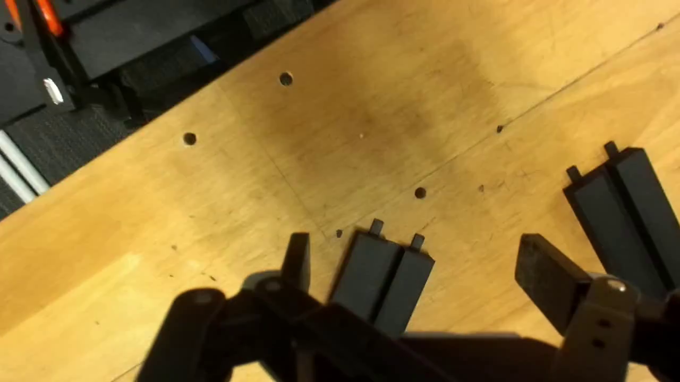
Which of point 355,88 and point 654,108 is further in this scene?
point 654,108

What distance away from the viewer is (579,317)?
9.4cm

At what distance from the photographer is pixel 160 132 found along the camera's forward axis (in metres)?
0.28

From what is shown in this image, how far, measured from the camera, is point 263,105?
0.28 m

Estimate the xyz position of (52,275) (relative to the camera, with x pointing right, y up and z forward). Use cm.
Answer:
(-21.3, -6.1, 28.7)

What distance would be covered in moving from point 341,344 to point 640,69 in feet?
1.13

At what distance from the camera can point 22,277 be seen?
0.28 meters

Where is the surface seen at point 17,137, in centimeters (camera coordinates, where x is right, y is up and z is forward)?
(-89.7, 15.5, 108.0)

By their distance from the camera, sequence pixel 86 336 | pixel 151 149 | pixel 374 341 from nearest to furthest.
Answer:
pixel 374 341
pixel 151 149
pixel 86 336

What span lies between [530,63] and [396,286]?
198mm

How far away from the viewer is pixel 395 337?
311 millimetres

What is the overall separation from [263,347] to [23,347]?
0.29 meters

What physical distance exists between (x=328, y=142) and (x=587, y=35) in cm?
21.2

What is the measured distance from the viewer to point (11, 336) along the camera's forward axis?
0.959ft

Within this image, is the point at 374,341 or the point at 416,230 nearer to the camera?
the point at 374,341

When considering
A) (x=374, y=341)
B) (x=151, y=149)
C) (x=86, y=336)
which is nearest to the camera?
(x=374, y=341)

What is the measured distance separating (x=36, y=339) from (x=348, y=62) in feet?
1.02

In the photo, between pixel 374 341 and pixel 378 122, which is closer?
pixel 374 341

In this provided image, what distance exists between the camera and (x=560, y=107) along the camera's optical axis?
0.30 m

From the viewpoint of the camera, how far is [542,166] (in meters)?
0.31

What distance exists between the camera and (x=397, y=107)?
0.950ft

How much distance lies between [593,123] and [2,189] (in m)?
1.39

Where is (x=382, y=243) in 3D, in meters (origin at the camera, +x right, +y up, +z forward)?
(0.031, -0.038, 0.296)
